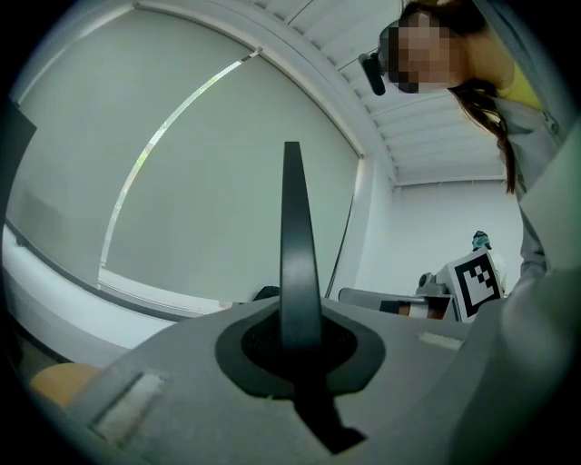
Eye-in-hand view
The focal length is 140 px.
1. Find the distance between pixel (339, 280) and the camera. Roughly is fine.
approx. 135 centimeters
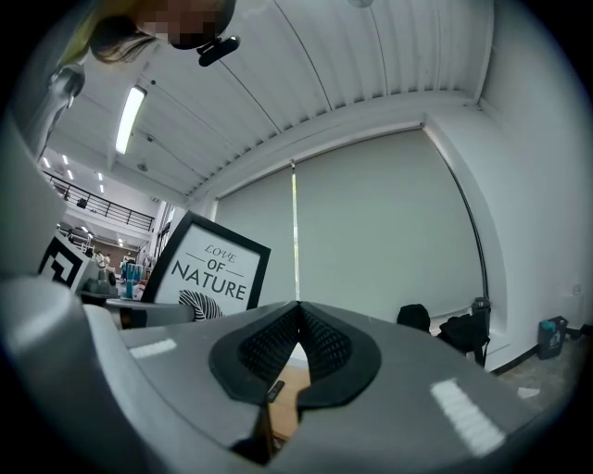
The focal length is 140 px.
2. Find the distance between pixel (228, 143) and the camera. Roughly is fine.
approx. 175 centimeters
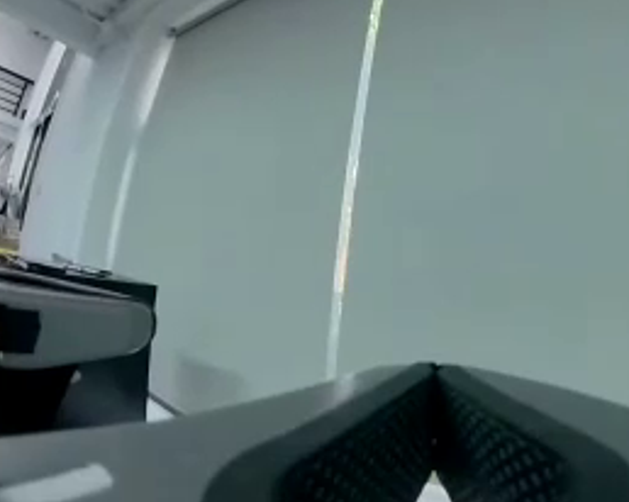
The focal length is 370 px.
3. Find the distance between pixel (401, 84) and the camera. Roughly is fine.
approx. 105 centimeters
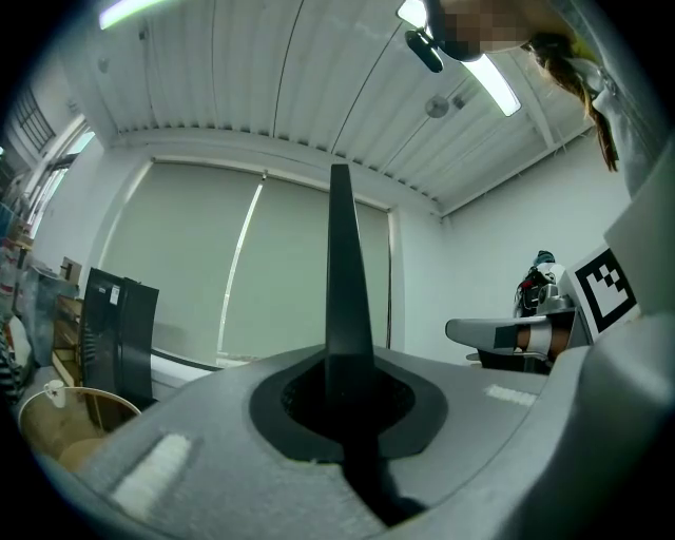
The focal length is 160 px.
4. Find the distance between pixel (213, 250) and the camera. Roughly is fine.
approx. 126 centimeters
